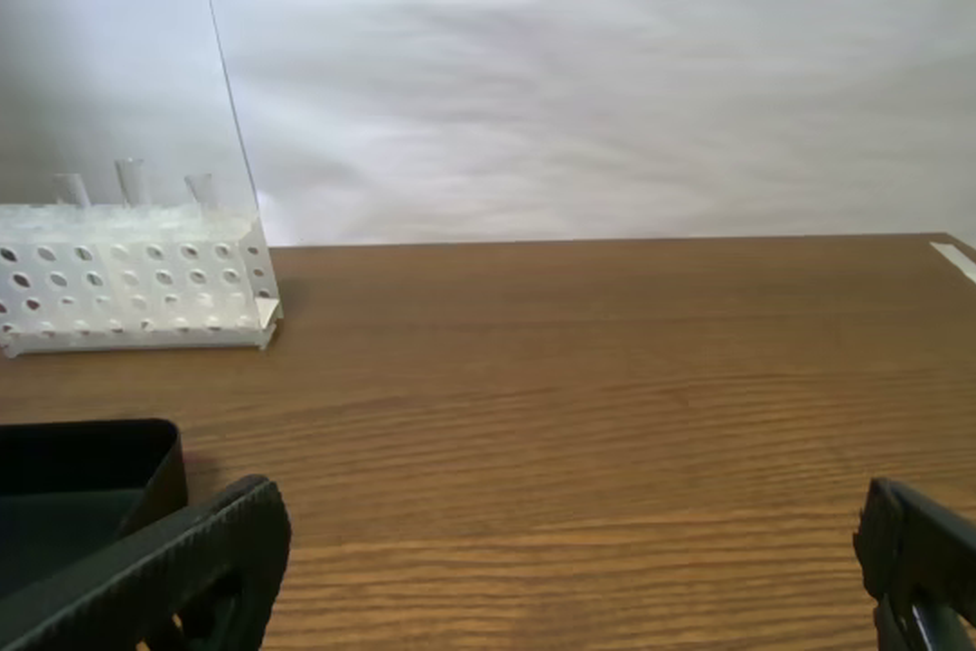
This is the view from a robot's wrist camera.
Whether the black tray at <89, 476> is to the gripper's right. (yes/no)

No.

How far is the black tray at <89, 476> from where the picture was taken?

Estimated at 31.2 cm.

